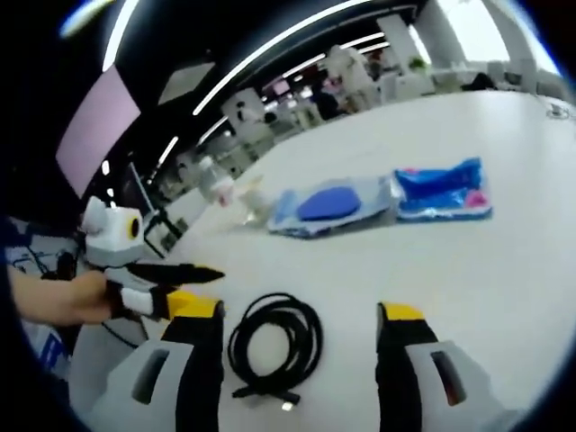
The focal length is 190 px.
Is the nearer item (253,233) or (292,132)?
(253,233)

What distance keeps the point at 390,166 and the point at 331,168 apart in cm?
15.2

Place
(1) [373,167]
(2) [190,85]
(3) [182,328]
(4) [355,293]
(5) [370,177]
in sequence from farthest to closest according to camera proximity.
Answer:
(2) [190,85], (1) [373,167], (5) [370,177], (4) [355,293], (3) [182,328]

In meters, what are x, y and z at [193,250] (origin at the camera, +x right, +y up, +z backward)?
(-0.303, -0.090, -0.491)

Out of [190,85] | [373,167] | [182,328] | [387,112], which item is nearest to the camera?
[182,328]

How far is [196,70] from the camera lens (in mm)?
2085

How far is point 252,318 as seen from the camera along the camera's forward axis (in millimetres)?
199

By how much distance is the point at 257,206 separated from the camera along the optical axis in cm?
35.2

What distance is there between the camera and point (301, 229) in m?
0.290

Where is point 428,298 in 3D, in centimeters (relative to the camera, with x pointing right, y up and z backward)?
(11.4, -6.8, -12.7)

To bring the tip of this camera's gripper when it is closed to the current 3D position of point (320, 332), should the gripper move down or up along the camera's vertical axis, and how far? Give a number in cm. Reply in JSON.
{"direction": "down", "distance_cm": 4.7}

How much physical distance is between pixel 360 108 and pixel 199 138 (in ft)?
13.501

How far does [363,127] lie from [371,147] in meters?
0.230

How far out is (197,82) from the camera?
2.492 meters

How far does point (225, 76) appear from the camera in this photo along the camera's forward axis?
3.293m

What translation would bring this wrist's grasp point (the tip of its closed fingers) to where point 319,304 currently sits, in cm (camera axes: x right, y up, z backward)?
(1.1, -3.3, -5.6)

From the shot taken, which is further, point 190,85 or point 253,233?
point 190,85

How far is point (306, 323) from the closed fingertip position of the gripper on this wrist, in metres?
0.063

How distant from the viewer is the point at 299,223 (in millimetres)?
307

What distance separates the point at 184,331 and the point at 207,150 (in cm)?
537.9

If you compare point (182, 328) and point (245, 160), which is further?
point (245, 160)

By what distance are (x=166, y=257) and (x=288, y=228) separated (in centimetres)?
56.7

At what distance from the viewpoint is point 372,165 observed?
35.8 centimetres

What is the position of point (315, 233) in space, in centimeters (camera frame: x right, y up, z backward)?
(2.5, -1.9, -26.8)

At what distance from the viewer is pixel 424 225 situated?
18.7cm

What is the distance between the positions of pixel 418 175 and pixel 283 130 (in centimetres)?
319.0

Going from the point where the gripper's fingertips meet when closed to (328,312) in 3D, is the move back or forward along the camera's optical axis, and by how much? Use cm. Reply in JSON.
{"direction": "forward", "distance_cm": 4.4}
